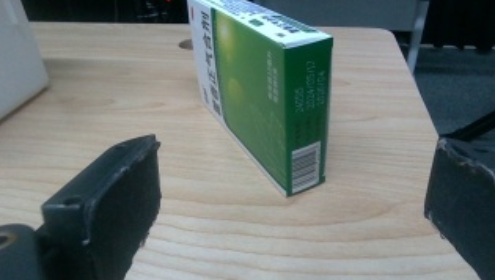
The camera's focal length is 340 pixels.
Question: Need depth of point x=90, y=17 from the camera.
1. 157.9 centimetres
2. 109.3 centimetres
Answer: 1

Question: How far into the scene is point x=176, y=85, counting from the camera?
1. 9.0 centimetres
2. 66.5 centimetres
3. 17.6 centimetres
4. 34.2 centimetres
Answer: 4

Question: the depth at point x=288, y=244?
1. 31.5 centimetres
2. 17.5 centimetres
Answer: 2

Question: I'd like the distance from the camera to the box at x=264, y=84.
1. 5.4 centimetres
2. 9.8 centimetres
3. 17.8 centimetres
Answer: 3

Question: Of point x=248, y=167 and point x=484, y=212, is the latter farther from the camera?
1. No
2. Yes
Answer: 1

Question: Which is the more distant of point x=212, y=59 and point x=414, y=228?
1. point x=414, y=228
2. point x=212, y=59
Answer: 2

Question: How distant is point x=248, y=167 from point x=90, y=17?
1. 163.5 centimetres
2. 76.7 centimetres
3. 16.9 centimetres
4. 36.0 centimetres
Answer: 1

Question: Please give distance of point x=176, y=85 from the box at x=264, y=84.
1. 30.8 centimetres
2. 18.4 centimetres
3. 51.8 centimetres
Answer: 2

